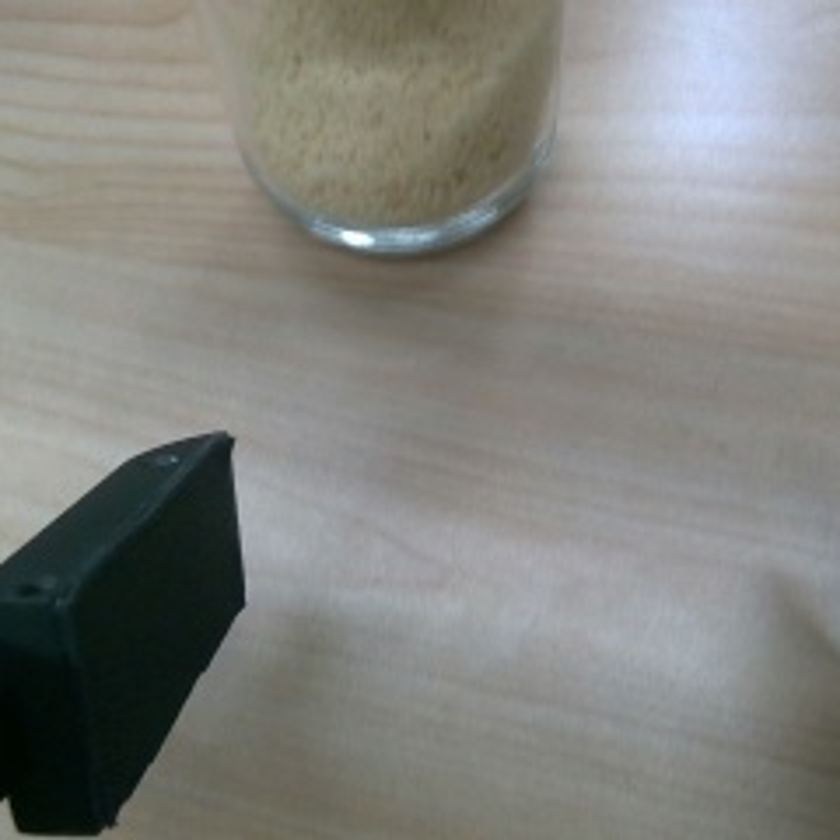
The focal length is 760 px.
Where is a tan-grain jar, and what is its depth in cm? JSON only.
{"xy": [386, 120], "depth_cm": 12.1}
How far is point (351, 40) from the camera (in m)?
0.12
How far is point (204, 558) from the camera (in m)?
0.08
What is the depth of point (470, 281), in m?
0.14
